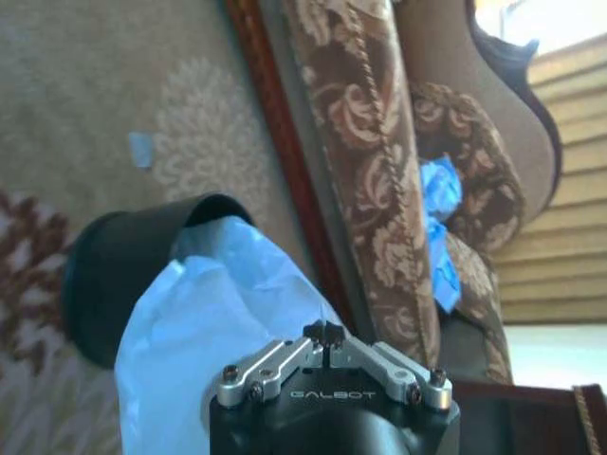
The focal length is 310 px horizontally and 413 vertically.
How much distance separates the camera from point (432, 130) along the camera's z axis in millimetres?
1340

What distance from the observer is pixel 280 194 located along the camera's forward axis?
3.663 feet

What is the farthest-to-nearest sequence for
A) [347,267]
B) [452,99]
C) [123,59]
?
[452,99] → [347,267] → [123,59]

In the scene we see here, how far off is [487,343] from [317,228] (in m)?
0.863

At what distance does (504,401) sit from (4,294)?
941 millimetres

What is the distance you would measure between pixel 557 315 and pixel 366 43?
316.7 cm

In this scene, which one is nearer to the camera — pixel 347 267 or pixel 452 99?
pixel 347 267

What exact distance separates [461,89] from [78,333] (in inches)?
59.68

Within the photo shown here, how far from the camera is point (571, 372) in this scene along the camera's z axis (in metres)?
2.112

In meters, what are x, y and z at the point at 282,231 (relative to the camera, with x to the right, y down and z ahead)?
(-0.093, 0.005, 1.119)

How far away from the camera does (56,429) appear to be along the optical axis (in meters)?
0.491

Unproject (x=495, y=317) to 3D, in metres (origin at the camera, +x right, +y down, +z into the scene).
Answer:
(0.839, 0.293, 1.367)

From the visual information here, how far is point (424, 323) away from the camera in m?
1.109

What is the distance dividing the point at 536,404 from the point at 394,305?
0.450m

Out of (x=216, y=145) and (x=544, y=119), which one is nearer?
(x=216, y=145)

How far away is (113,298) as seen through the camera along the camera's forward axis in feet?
1.546

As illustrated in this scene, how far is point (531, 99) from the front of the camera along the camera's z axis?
1562 millimetres

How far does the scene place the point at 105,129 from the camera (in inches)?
23.37

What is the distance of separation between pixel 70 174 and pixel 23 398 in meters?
0.273

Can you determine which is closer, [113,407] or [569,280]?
[113,407]

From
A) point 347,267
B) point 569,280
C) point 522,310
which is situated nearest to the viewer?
point 347,267

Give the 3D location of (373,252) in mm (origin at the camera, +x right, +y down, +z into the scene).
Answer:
(205, 54, 964)

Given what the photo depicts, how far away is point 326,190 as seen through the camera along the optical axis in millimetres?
992
